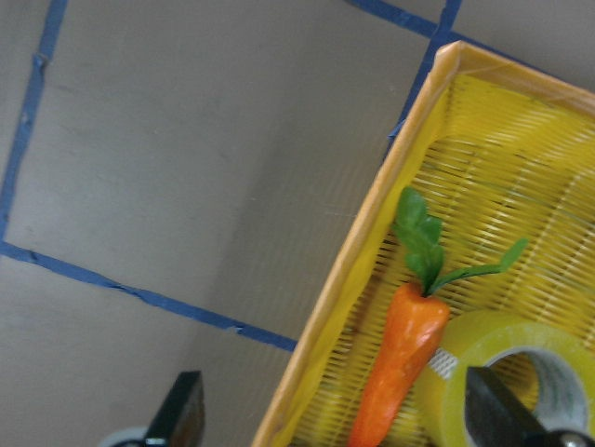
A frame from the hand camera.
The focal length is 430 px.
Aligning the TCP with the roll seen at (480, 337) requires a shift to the right.
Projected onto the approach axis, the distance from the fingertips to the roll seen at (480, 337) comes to 10 cm.
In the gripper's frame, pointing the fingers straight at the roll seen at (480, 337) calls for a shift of 10 cm right and 2 cm down.
